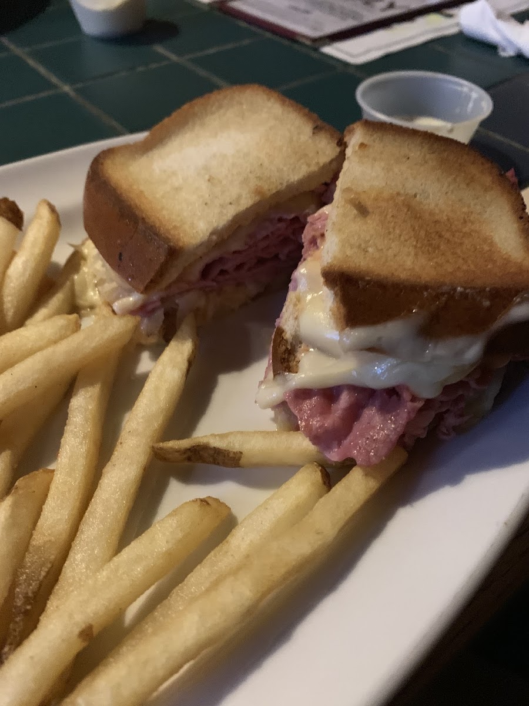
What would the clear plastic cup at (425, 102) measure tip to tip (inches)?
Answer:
About 2.2 inches.
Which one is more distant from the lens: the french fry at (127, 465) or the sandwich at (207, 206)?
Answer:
The sandwich, it's more distant.
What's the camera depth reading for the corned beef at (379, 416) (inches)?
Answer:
I'd say 10.3 inches.
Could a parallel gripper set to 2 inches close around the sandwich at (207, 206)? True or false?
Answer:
false
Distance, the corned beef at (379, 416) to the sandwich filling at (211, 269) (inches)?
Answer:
It comes to 3.4 inches.
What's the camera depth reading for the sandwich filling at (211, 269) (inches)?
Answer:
Approximately 12.3 inches.
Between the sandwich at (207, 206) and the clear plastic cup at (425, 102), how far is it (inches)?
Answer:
About 5.1 inches apart.
